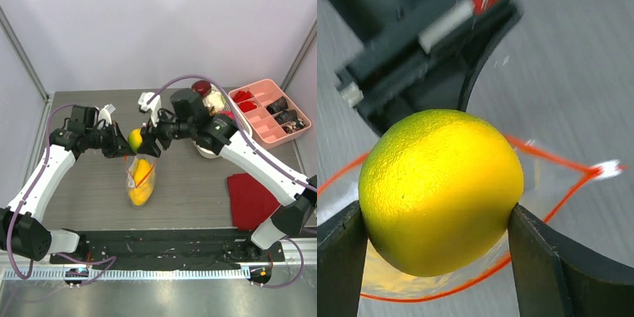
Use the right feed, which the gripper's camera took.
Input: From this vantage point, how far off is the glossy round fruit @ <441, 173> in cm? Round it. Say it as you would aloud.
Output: Twelve centimetres
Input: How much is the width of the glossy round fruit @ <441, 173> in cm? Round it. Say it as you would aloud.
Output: Seven centimetres
